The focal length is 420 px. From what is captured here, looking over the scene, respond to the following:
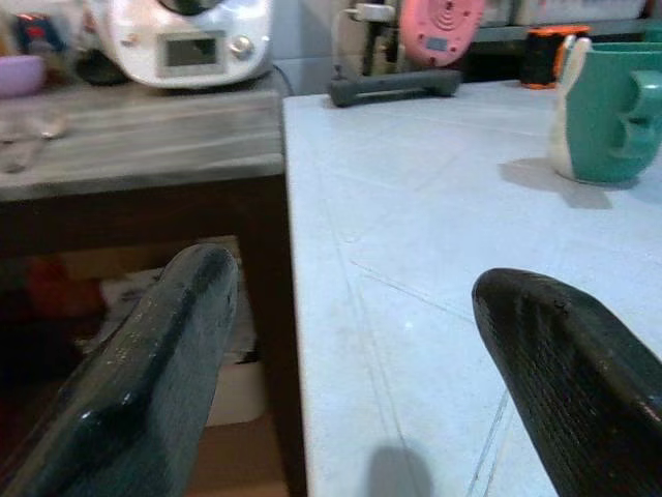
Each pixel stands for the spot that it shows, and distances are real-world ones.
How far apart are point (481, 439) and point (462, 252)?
12.9 centimetres

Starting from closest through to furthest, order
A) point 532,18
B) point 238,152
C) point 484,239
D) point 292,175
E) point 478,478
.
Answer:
1. point 478,478
2. point 484,239
3. point 292,175
4. point 238,152
5. point 532,18

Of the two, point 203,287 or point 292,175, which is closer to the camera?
point 203,287

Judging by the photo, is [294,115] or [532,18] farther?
[532,18]

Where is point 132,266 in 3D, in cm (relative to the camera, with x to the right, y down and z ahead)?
(-48.1, 4.5, 99.1)

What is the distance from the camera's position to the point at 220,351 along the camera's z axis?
9.2 centimetres

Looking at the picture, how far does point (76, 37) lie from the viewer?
0.908 m

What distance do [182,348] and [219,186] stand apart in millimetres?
389

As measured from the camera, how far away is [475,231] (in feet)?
0.908

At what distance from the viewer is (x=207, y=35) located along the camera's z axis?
0.742 meters

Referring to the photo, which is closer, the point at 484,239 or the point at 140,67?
the point at 484,239

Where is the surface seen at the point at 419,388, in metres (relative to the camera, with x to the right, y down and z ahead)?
(0.033, 0.056, 0.168)

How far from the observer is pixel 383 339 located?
19.3cm

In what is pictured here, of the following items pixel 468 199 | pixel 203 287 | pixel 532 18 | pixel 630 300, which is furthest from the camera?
pixel 532 18

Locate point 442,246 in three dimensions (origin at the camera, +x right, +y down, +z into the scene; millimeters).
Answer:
(66, 0, 262)

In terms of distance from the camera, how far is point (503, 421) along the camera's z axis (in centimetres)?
15.3

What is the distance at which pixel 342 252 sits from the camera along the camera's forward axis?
263 millimetres

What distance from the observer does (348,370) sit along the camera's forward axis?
7.01 inches

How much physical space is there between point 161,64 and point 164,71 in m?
0.015

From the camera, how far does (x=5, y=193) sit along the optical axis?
16.01 inches

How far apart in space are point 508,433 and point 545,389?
0.088m

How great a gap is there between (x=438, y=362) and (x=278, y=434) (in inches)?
23.19

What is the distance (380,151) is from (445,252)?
206 mm
